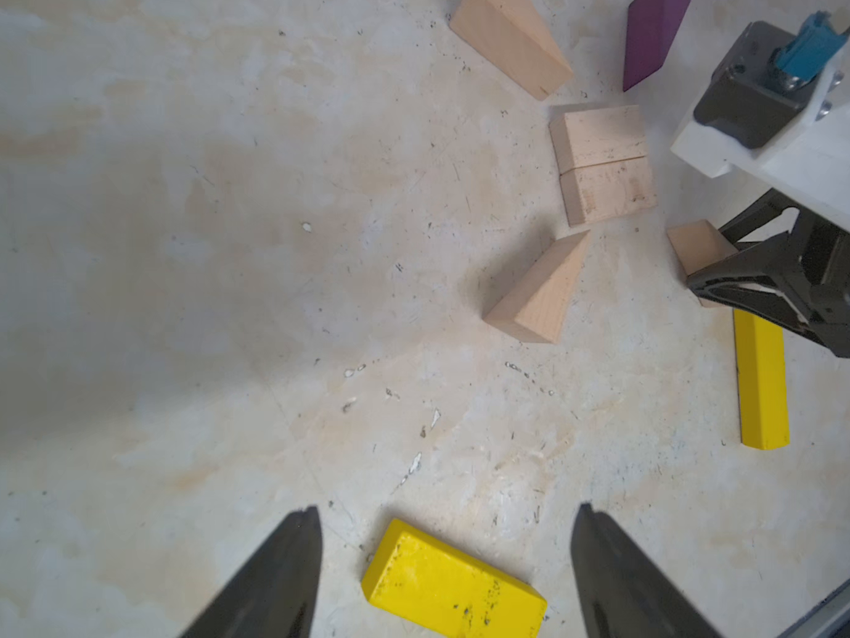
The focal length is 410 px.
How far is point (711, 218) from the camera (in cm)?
28.7
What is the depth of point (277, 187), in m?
0.178
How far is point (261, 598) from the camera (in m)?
0.066
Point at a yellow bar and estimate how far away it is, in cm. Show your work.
Location: (756, 335)
Endpoints: (739, 380), (785, 377)
Apparent size = √((785 - 739)² + (380 - 377)²) = 46 px
Actual size ≈ 3.0 cm
Distance = focal length · actual size / apparent size = 410 · 3.0 / 46 = 26.7 cm
